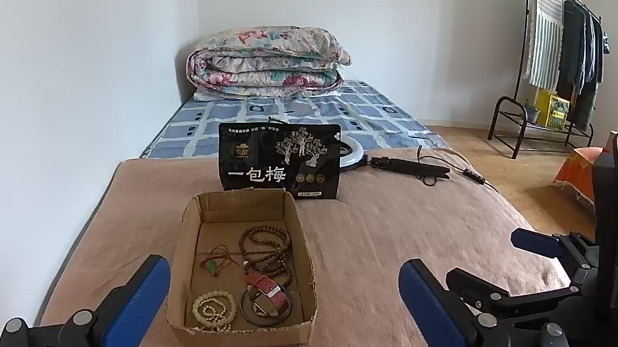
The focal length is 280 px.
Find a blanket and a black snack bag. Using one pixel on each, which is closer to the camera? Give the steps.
Blanket: pixel (266, 61), depth ≈ 117.6 cm
Black snack bag: pixel (297, 158), depth ≈ 54.1 cm
Compare the depths: 54.1 < 117.6
Answer: black snack bag
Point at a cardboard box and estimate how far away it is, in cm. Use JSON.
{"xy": [216, 218], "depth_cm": 49.0}
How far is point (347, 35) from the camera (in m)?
1.565
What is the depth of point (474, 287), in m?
0.140
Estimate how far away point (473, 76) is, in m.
1.710
